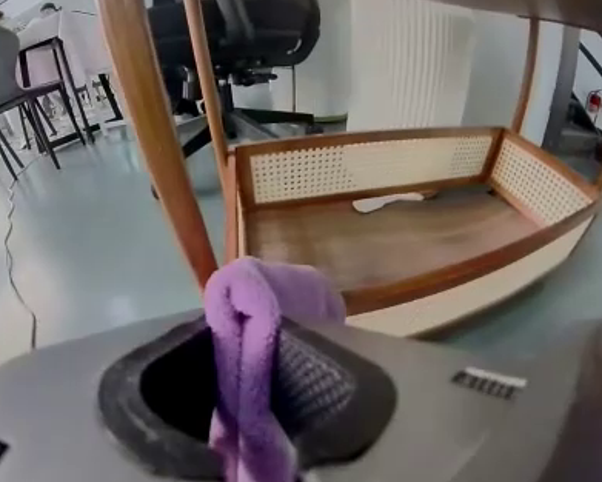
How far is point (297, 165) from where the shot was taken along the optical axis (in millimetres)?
405

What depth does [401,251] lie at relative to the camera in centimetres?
42.0

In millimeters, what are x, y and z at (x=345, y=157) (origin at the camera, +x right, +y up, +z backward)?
(86, 149, -416)

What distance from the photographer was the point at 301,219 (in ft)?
1.449

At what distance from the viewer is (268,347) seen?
89 millimetres

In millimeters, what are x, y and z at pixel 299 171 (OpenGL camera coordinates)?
(0, 125, -414)

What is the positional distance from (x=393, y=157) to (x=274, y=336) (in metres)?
0.448

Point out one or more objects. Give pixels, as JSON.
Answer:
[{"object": "purple cloth", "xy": [245, 333]}]

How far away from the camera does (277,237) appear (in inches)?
16.06

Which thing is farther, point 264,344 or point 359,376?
point 264,344

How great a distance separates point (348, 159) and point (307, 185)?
9.1cm

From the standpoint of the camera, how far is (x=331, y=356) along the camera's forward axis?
2.82 inches

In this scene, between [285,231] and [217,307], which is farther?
[285,231]

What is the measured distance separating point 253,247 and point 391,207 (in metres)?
0.293

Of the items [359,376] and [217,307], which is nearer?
[359,376]

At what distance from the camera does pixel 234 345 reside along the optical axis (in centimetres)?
8.9

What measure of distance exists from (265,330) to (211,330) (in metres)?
0.022

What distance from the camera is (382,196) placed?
0.494 meters
